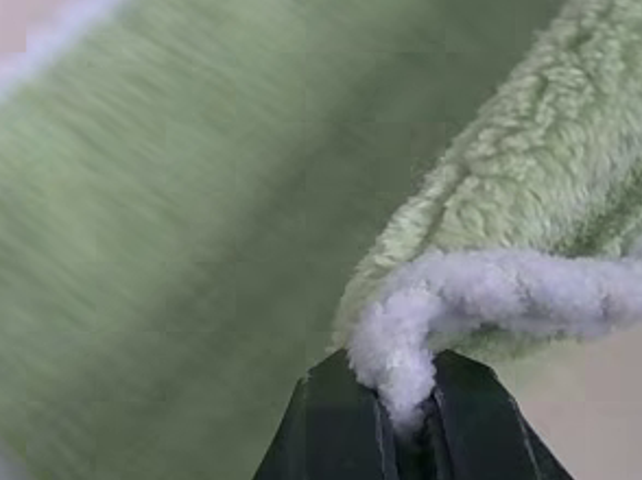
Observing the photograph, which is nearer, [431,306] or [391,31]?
[431,306]

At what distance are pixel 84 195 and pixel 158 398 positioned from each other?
42mm

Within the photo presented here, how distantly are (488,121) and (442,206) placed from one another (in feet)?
0.044

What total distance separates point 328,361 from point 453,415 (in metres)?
0.014

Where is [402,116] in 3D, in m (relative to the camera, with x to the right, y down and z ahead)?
(0.016, -0.023, 0.167)

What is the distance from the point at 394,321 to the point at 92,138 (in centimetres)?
10.1

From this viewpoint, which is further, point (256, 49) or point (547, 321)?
point (256, 49)

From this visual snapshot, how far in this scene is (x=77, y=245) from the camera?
0.154 metres

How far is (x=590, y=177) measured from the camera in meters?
0.096

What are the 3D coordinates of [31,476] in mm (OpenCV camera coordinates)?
(-47, 38, 135)

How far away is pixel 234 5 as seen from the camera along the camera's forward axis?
178 millimetres

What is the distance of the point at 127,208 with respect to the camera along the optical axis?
0.157 metres

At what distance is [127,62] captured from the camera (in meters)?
0.171

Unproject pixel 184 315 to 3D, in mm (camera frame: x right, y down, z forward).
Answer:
(-24, 13, 148)

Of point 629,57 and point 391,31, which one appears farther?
point 391,31

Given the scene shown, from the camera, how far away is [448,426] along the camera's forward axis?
72 mm

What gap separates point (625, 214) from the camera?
0.097 metres

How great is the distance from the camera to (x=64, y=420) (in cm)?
13.9

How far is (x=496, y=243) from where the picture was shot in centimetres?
9.1

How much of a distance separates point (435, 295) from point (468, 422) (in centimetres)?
1.3

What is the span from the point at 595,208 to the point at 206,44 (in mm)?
100
